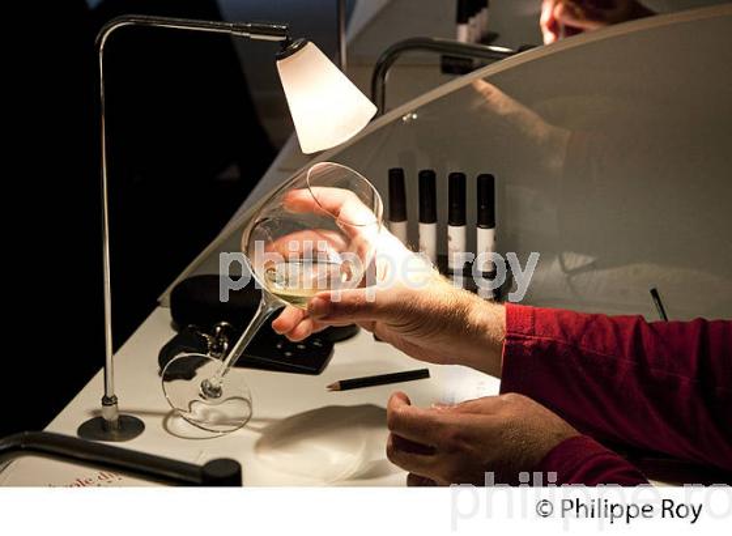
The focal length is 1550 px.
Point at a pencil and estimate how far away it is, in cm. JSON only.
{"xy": [379, 379], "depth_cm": 132.1}
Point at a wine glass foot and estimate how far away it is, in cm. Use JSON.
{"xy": [201, 402], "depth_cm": 125.8}
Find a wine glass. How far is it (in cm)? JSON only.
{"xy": [285, 275], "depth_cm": 117.1}
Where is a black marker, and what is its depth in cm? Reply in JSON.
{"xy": [485, 228], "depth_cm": 141.5}
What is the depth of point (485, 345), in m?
1.267
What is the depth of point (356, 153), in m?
1.452
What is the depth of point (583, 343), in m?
1.246
